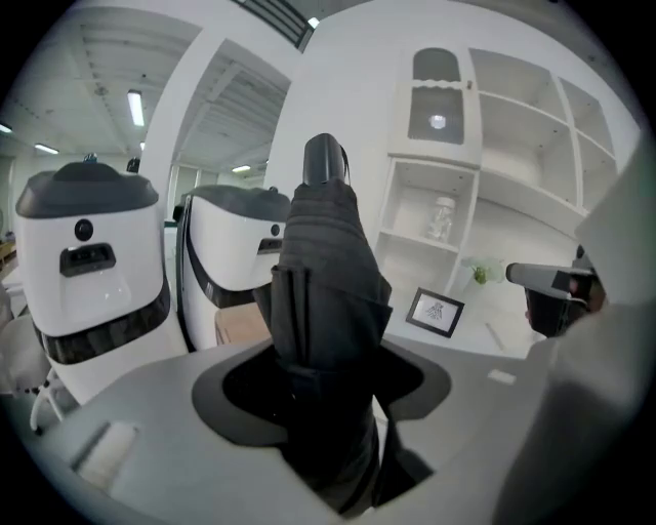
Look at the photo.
1. How far would I have to move to get from the umbrella at 323,297 to the spot at pixel 297,132 in a straight line, in meters? Roughly is fine. Reply in plain English.
My estimate is 1.39 metres.
2. Find the depth of the spot at pixel 297,132. Measure in meters. Roughly is fine. Reply in plain English.
It's 1.00 metres away.
3. What's the camera's distance to the umbrella at 323,297, in meters? Roughly is fine. Reply in plain English.
Its depth is about 0.07 metres.
4. what depth is the spot at pixel 392,281 at
Measure in meters. Roughly is fine. Reply in plain English.
Looks like 0.71 metres.
5. Which one is closer to the lens, the spot at pixel 214,291 or the spot at pixel 332,347, in this image? Reply in plain English.
The spot at pixel 332,347 is nearer the lens.
6. how much deeper in the frame is the spot at pixel 260,170 than the spot at pixel 453,158
Measure in meters. Roughly is fine. Reply in plain English.
It's 3.84 metres deeper.
